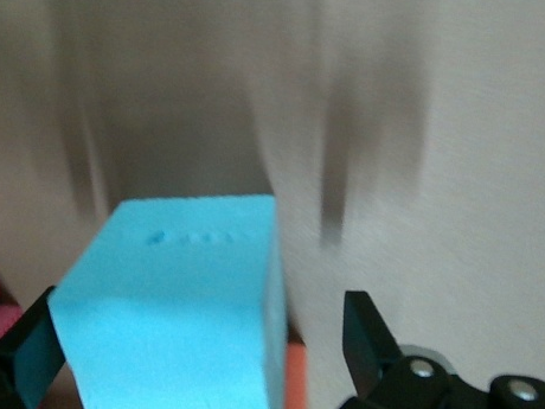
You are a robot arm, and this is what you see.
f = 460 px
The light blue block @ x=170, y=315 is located 0.055 metres from the end effector's fingertips.
